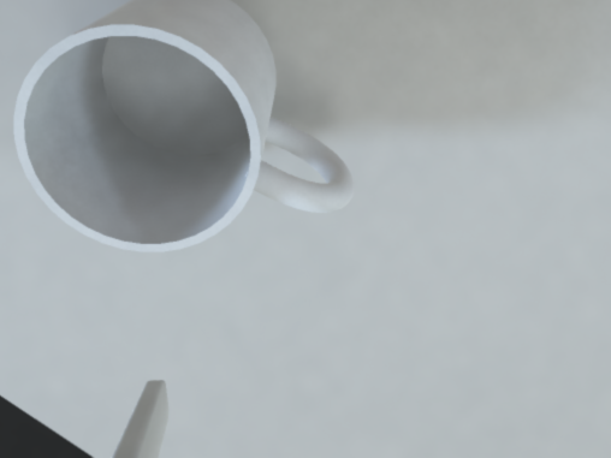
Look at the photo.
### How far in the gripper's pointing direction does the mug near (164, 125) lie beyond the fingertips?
15.0 cm

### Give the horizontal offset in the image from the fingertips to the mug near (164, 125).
8.0 cm left

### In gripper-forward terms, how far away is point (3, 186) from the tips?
15.2 cm

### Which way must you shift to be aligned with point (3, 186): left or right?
Left

